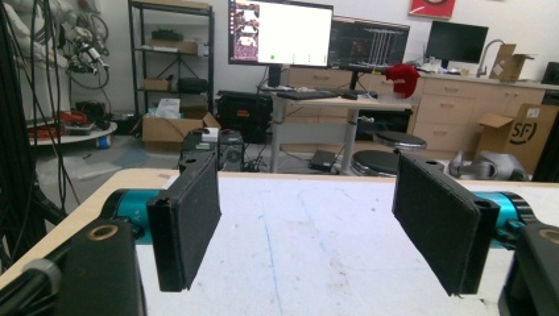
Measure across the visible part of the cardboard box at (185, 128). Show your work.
Real size ~ 64.5 cm
Edges: (142, 138), (217, 122)
Size in the image = sqrt((217 - 142)**2 + (138 - 122)**2) = 77 px
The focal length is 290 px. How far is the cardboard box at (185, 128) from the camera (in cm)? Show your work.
Depth = focal length * real size / size in the image = 290 * 64.5 / 77 = 242.9 cm
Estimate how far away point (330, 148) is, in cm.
280.3
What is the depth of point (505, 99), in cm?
288.6
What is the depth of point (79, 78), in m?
2.803
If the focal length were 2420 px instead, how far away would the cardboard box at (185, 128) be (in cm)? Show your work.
Depth = focal length * real size / size in the image = 2420 * 64.5 / 77 = 2027.1 cm
